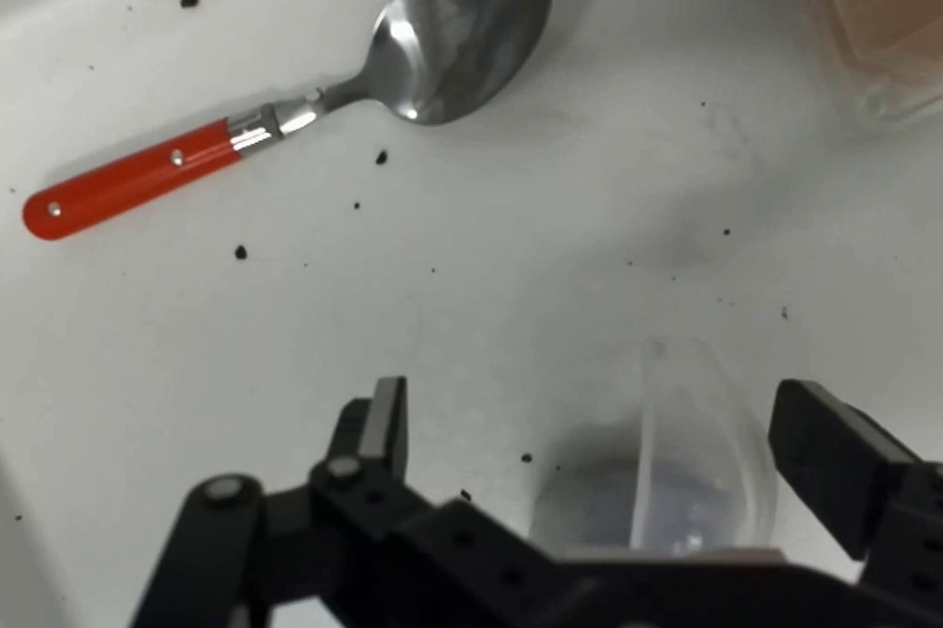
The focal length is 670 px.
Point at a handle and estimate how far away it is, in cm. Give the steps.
Pixel: (78, 203)
Opposite edges: (121, 159), (139, 204)
Apparent size = sqrt((139 - 121)**2 + (204 - 159)**2) = 48 px
Physical size ~ 1.5 cm
Depth = focal length * physical size / apparent size = 670 * 1.5 / 48 = 20.9 cm
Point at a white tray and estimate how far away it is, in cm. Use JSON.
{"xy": [115, 362], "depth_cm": 25.2}
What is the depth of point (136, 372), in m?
0.251
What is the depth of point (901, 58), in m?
0.182
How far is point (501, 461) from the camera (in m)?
0.235
